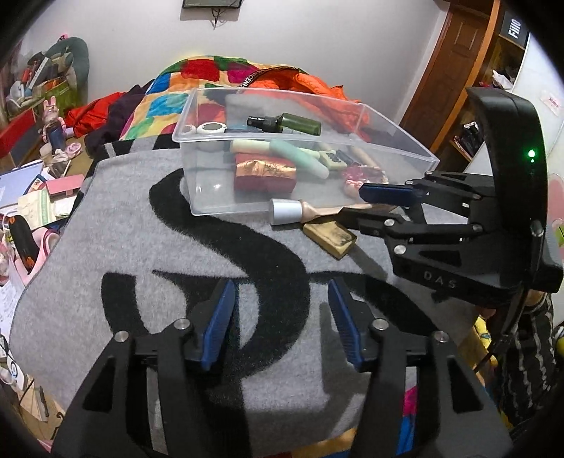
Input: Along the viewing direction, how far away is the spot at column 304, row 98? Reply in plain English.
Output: The estimated depth of the spot at column 304, row 98 from the camera is 25.4 cm.
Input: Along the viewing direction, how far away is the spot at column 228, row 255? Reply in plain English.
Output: The estimated depth of the spot at column 228, row 255 from the camera is 14.9 cm.
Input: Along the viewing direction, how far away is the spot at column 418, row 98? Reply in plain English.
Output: The estimated depth of the spot at column 418, row 98 from the camera is 166.0 cm.
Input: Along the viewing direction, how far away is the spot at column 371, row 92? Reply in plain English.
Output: The estimated depth of the spot at column 371, row 92 from the camera is 173.8 cm.
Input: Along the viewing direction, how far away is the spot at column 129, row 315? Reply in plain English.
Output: The estimated depth of the spot at column 129, row 315 from the camera is 10.1 cm.
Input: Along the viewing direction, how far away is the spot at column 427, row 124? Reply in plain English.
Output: The estimated depth of the spot at column 427, row 124 from the camera is 164.0 cm.
